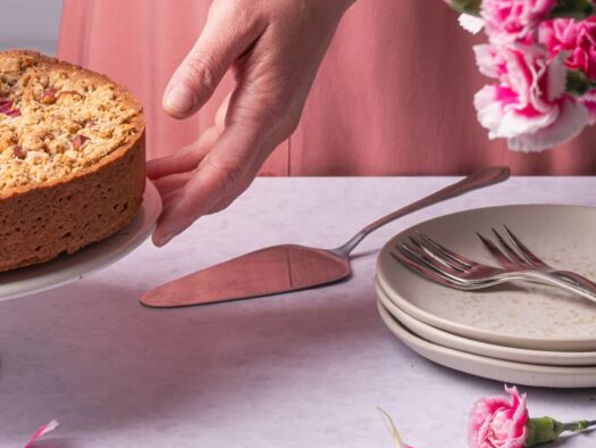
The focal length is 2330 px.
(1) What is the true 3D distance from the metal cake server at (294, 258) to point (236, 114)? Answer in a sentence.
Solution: A straight line from the metal cake server at (294, 258) to point (236, 114) would be 0.4 ft long.
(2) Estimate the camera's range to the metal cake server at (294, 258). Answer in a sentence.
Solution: The metal cake server at (294, 258) is at a depth of 4.6 ft.
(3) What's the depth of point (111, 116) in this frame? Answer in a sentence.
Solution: The z-distance from the camera to point (111, 116) is 4.4 ft.
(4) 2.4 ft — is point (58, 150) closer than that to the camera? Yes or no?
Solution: No
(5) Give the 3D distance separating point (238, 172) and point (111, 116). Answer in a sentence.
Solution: The real-world distance between point (238, 172) and point (111, 116) is approximately 0.3 ft.
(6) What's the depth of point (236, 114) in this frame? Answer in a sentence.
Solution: The distance between the lens and point (236, 114) is 4.4 ft.
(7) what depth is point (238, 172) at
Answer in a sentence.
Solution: From the viewpoint of this photo, point (238, 172) is 4.4 ft away.
